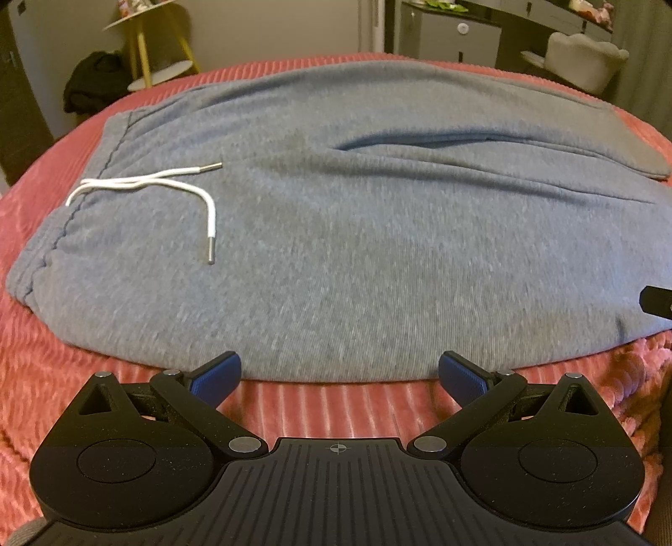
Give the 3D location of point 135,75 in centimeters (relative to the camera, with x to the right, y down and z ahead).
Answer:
(-124.5, -125.1, 131.5)

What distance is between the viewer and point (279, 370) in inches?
8.73

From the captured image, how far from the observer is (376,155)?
33.8 cm

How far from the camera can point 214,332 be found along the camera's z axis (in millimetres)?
234

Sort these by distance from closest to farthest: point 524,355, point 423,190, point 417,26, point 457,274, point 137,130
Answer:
point 524,355 → point 457,274 → point 423,190 → point 137,130 → point 417,26

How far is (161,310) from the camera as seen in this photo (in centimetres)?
24.2

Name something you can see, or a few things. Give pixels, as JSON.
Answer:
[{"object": "red blanket", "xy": [49, 381]}]

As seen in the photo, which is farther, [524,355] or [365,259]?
[365,259]

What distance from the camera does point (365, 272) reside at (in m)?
0.27

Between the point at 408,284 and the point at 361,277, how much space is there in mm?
41

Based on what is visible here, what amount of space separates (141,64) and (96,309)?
1970mm

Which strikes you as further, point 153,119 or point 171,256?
point 153,119

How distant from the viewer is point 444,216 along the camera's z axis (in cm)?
30.3

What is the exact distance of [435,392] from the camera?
0.697 feet

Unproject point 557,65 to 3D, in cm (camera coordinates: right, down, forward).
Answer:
(112.3, -109.6, 102.1)

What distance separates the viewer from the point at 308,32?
1488 millimetres

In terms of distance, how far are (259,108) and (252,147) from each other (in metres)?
0.11

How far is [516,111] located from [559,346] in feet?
1.30
